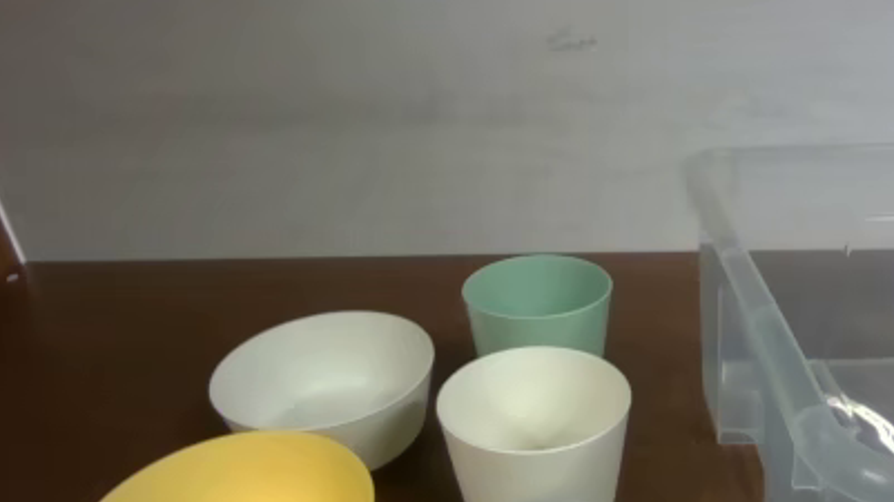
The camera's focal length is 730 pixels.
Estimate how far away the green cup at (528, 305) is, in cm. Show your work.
True size: about 7.6 cm
Opposite edges: (467, 305), (607, 305)
Size in pixels = 607 - 467 = 140 px
Distance from the camera = focal length * true size / size in pixels = 730 * 7.6 / 140 = 39.6 cm
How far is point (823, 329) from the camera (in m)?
0.438
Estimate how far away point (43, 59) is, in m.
0.591
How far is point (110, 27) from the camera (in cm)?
57.5
